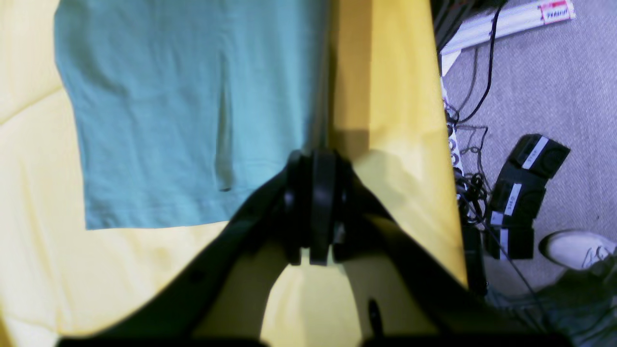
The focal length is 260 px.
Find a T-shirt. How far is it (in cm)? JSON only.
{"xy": [182, 105], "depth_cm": 19.5}
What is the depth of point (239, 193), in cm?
19.5
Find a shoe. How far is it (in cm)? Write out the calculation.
Location: (573, 245)
Endpoints: (573, 269), (580, 230)
Apparent size = √((580 − 573)² + (269 − 230)²) = 40 px
Physical size ≈ 11.6 cm
Depth = focal length × physical size ÷ apparent size = 260 × 11.6 ÷ 40 = 75.4 cm
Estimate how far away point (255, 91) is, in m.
0.179
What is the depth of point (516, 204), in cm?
78.5
